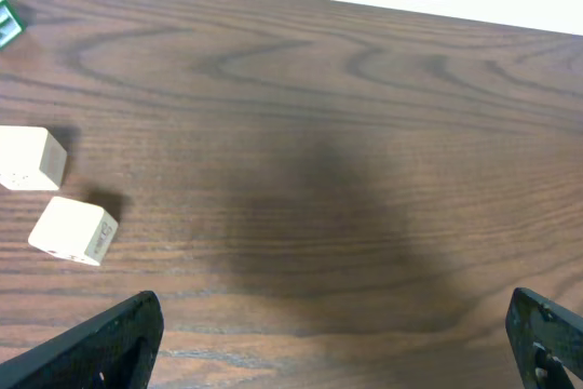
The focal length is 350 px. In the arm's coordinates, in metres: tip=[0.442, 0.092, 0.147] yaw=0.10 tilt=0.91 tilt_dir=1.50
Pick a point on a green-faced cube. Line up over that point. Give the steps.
Green-faced cube: pixel (4, 27)
Where the gripper would land: (277, 348)
Offset right in the picture ≈ -0.222 m
Offset up in the picture ≈ 0.218 m
Picture right, in the arm's axes = (cos(yaw), sin(yaw)) = (cos(0.10), sin(0.10)) = (0.995, 0.100)
Picture up, in the arm's axes = (-sin(yaw), cos(yaw)) = (-0.100, 0.995)
Move = offset right · picture right + offset up · picture up = -0.222 · (0.995, 0.100) + 0.218 · (-0.100, 0.995) = (-0.243, 0.195) m
Target = tip + move = (0.442, 0.092) + (-0.243, 0.195) = (0.199, 0.287) m
Length of the move = √((-0.243)² + 0.195²) = 0.312 m
Already lined up (within 0.02 m)? 0.312 ≥ 0.02, so no
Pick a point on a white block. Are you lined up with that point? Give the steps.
White block: pixel (75, 230)
Where the gripper would land: (277, 348)
Offset right in the picture ≈ -0.126 m
Offset up in the picture ≈ 0.060 m
Picture right, in the arm's axes = (cos(yaw), sin(yaw)) = (cos(0.10), sin(0.10)) = (0.995, 0.100)
Picture up, in the arm's axes = (-sin(yaw), cos(yaw)) = (-0.100, 0.995)
Move = offset right · picture right + offset up · picture up = -0.126 · (0.995, 0.100) + 0.060 · (-0.100, 0.995) = (-0.131, 0.047) m
Target = tip + move = (0.442, 0.092) + (-0.131, 0.047) = (0.311, 0.139) m
Length of the move = √((-0.131)² + 0.047²) = 0.139 m
Lined up (within 0.02 m)? 0.139 ≥ 0.02, so no
